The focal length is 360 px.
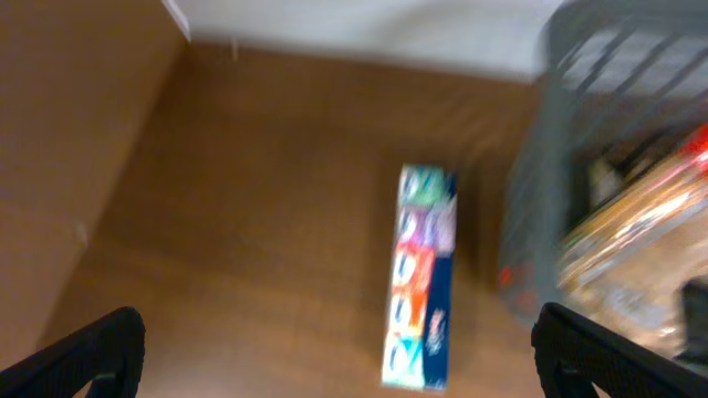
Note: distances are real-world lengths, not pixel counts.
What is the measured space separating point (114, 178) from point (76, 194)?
0.225ft

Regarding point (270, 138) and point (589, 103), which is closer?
point (589, 103)

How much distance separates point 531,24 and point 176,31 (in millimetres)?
602

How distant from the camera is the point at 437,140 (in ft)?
1.822

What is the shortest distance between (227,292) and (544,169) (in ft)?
1.451

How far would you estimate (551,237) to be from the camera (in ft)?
0.726

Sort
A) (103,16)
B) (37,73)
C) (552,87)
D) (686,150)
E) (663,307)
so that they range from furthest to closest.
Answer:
(103,16) → (37,73) → (663,307) → (686,150) → (552,87)

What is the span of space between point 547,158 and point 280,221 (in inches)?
15.38

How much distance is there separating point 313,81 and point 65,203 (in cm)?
42.0

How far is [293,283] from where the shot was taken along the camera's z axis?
1.665ft

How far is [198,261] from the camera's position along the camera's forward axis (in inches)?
21.00

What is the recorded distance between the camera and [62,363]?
0.067 metres

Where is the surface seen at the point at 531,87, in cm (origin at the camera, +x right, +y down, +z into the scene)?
(28.1, -17.8, 56.8)

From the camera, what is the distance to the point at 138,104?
24.06 inches

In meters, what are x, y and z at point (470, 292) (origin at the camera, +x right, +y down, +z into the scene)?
(0.154, 0.124, 0.478)

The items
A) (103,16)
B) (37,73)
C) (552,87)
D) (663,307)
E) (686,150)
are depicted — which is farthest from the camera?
(103,16)

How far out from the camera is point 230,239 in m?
0.539

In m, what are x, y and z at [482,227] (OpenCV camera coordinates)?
(0.180, 0.039, 0.505)

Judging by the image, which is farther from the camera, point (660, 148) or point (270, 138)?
point (270, 138)

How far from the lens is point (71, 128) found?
19.77 inches

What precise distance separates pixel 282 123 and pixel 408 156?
216 mm

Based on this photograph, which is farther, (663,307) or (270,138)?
(270,138)

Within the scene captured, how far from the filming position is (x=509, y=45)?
54.2 cm
